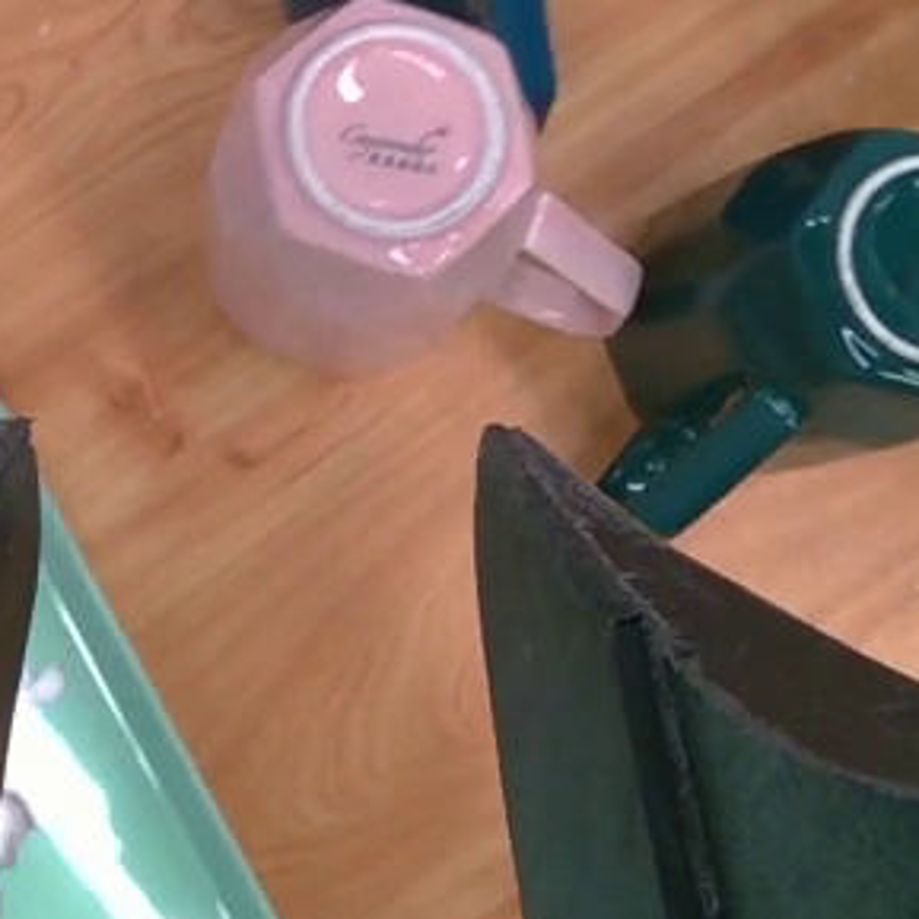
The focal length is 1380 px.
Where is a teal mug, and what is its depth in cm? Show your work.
Location: (853, 278)
Edge pixels: (751, 170), (859, 445)
Span in pixels = sqrt((859 - 751)^2 + (445 - 170)^2) = 295 px
Real span: about 6.8 cm
Distance from the camera = focal length * real span / span in pixels = 1380 * 6.8 / 295 = 31.8 cm
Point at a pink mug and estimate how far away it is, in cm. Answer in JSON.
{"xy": [386, 214], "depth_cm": 29.1}
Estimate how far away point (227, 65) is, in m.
0.411
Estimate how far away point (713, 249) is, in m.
0.328
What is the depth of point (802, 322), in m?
0.299
